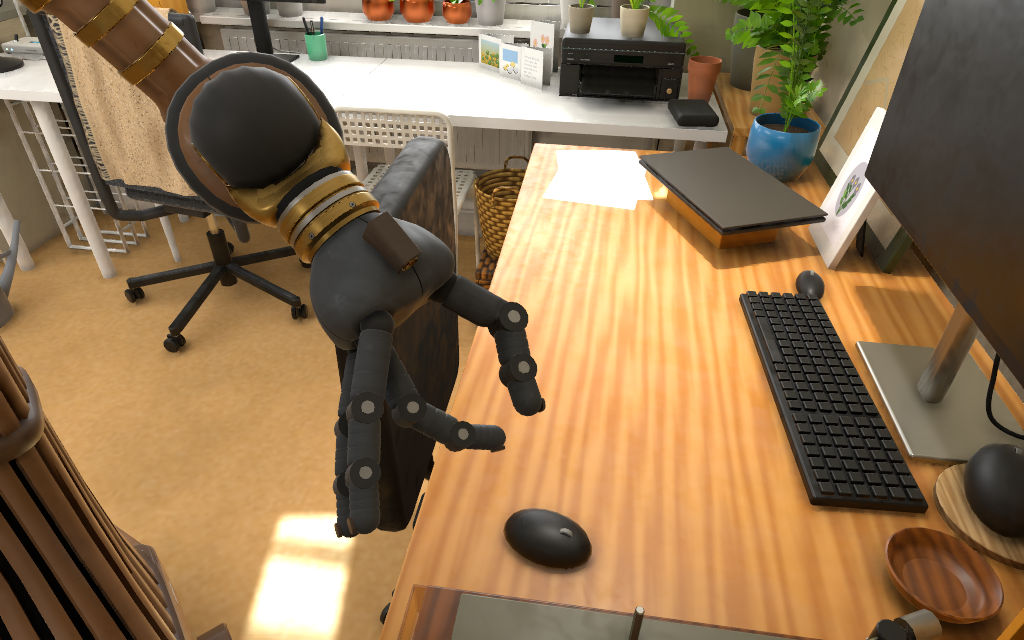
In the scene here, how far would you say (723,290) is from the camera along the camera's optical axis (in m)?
1.173

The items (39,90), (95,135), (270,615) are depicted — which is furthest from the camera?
(39,90)

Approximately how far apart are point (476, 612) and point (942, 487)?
0.602 meters

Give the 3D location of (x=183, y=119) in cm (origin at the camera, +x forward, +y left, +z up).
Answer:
(45.6, 23.0, 14.1)

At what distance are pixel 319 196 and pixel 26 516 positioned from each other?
33.14 inches

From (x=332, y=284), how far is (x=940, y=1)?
3.089ft

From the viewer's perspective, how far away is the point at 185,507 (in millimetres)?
1666

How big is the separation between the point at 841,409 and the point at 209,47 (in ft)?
9.108

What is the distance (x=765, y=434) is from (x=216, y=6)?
2.692 meters

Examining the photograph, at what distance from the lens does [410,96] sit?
208.5cm

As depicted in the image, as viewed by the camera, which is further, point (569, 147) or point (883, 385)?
point (569, 147)

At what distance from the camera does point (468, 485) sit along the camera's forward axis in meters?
0.805

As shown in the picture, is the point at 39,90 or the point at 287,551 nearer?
the point at 287,551

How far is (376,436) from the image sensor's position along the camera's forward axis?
34.4 centimetres

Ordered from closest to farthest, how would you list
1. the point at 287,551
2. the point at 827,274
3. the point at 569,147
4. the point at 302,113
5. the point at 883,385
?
the point at 302,113 < the point at 883,385 < the point at 827,274 < the point at 287,551 < the point at 569,147

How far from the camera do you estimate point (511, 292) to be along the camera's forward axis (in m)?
1.160

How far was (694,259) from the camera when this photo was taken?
1262 millimetres

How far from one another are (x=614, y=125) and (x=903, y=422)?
1.250 m

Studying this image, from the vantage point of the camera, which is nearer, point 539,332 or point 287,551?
point 539,332

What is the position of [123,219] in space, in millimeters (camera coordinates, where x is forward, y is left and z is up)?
(2152, 1287, 333)

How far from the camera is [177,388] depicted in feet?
6.671

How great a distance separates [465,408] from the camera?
0.916 metres

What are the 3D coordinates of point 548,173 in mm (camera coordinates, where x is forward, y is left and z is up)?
(1594, -90, 359)
